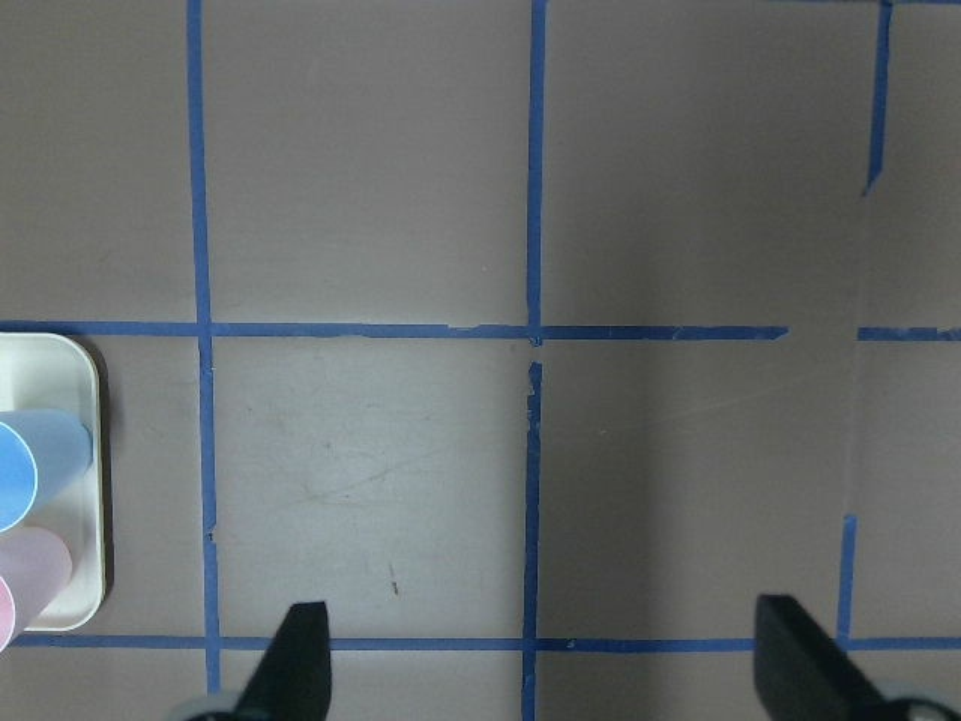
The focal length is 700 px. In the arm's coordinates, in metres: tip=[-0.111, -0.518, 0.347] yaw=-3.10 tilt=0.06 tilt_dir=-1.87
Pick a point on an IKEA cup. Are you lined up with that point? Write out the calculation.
IKEA cup: pixel (45, 443)
Spot straight below the gripper: (496, 413)
Error right in the picture ≈ -0.295 m
Error up in the picture ≈ -0.006 m
Picture right, in the arm's axes = (cos(yaw), sin(yaw)) = (cos(-3.10), sin(-3.10)) = (-0.999, -0.042)
Picture up, in the arm's axes = (-sin(yaw), cos(yaw)) = (0.042, -0.999)
Move = error right · picture right + error up · picture up = -0.295 · (-0.999, -0.042) + (-0.006) · (0.042, -0.999) = (0.294, 0.018) m
New position = tip + move = (-0.111, -0.518) + (0.294, 0.018) = (0.183, -0.500) m
Distance to move = √(0.294² + 0.018²) = 0.295 m
Lined up (within 0.02 m)? 0.295 ≥ 0.02, so no
